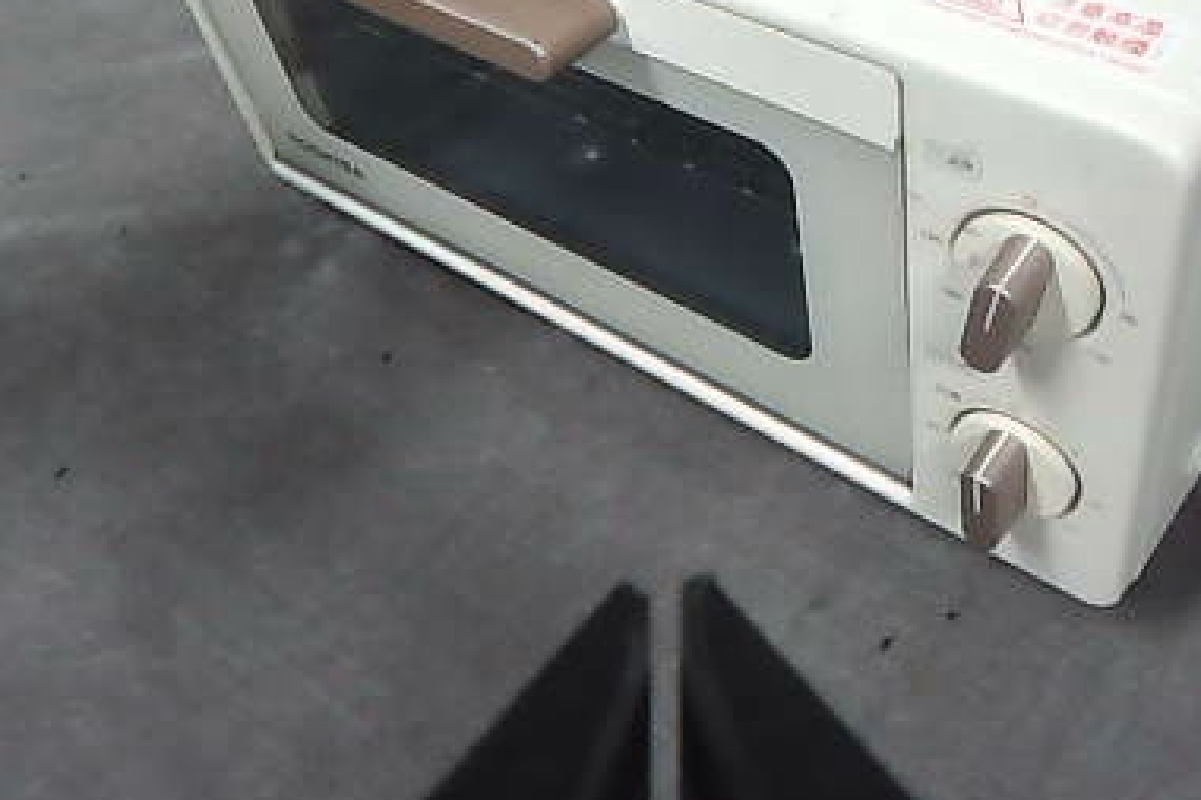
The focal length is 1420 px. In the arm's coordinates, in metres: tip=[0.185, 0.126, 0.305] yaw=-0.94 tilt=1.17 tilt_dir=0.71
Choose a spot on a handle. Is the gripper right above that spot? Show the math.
Handle: at (523, 23)
Spot straight below the gripper: below the image
Gap right in the image ≈ -0.049 m
Gap up in the image ≈ 0.226 m
Image right, in the arm's axes = (cos(yaw), sin(yaw)) = (cos(-0.94), sin(-0.94)) = (0.590, -0.808)
Image up, in the arm's axes = (-sin(yaw), cos(yaw)) = (0.808, 0.590)
Move = gap right · image right + gap up · image up = -0.049 · (0.590, -0.808) + 0.226 · (0.808, 0.590) = (0.154, 0.173) m
Target = tip + move = (0.185, 0.126) + (0.154, 0.173) = (0.339, 0.299) m
Length of the move = √(0.154² + 0.173²) = 0.232 m
Lined up (within 0.02 m)? 0.232 ≥ 0.02, so no
